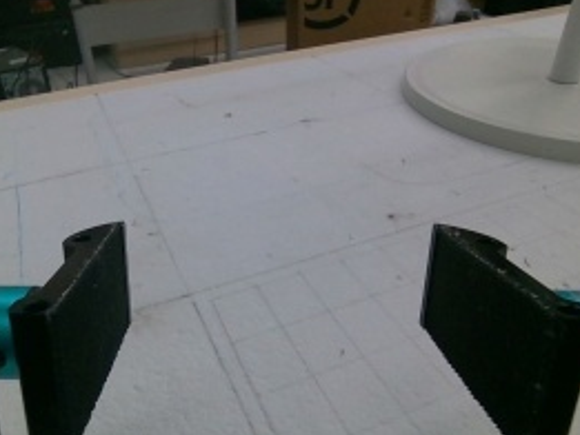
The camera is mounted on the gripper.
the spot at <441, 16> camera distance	2.076 metres
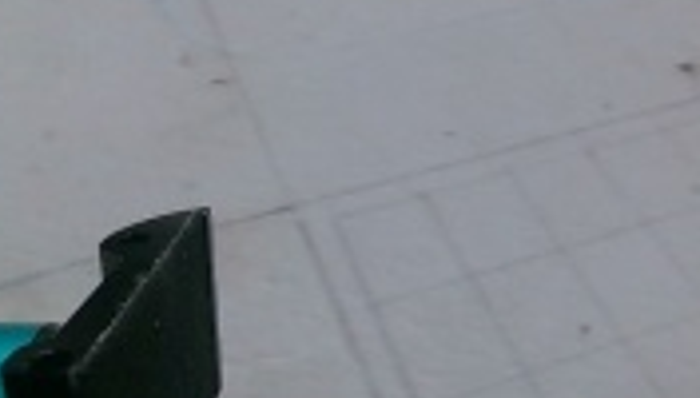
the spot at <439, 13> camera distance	0.231 metres
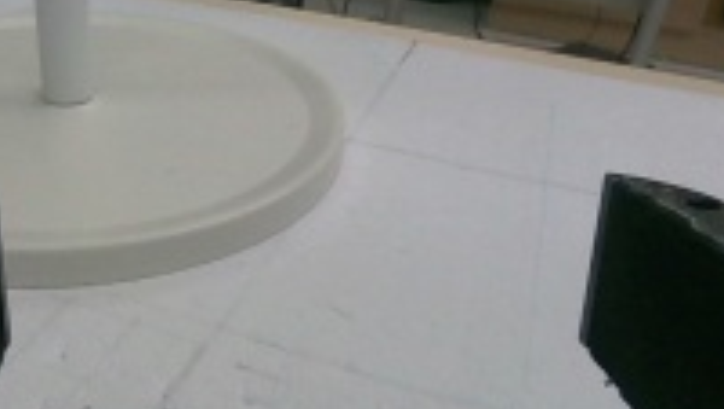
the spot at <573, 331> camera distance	0.221 metres
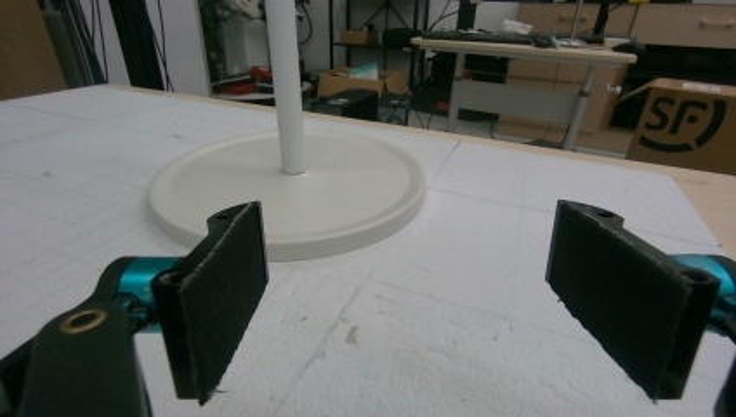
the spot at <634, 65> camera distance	2.009 metres
